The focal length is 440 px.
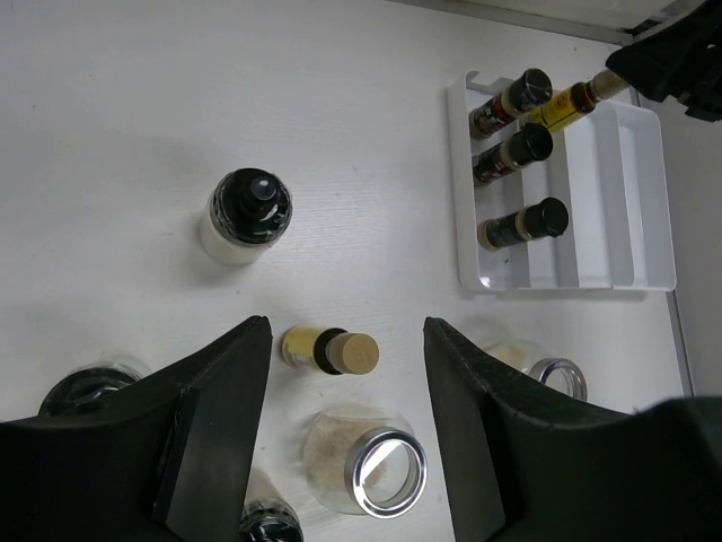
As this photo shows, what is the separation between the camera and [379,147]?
1.634ft

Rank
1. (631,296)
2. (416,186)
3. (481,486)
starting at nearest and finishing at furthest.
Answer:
(481,486) → (416,186) → (631,296)

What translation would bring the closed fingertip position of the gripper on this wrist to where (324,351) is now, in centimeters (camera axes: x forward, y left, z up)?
(17.7, 2.4, -3.9)

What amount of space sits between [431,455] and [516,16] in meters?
0.592

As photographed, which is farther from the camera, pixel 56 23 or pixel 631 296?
pixel 631 296

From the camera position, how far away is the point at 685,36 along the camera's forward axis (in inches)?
14.15

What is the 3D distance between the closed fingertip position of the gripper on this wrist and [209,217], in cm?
23.4

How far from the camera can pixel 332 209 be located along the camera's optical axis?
0.467 m

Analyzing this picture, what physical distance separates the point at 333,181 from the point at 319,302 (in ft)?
0.425

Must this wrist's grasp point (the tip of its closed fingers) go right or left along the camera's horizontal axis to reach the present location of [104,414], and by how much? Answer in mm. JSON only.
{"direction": "left", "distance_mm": 35}

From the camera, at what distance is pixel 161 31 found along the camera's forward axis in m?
0.416

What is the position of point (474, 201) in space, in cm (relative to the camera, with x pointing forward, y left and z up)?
(49.9, -12.4, 8.6)

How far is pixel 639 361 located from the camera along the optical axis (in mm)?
638

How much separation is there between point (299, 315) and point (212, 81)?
0.803 feet

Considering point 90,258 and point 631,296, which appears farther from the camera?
point 631,296

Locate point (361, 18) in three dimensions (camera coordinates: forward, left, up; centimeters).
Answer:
(50.7, 0.3, 29.9)

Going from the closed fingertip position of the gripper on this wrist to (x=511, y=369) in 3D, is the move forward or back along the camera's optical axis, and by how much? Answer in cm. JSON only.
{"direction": "back", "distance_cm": 5.3}

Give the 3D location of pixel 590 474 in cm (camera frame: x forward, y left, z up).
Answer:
(4.7, -2.4, -2.1)

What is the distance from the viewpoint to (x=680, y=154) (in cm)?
70.6

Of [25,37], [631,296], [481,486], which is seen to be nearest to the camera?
[481,486]

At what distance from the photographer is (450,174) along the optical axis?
534 millimetres

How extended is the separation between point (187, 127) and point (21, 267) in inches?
7.24

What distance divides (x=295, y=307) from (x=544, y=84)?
13.77 inches

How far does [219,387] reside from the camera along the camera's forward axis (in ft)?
0.319

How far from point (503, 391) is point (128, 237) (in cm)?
38.6

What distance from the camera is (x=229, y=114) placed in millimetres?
433

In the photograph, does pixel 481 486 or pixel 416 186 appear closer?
pixel 481 486
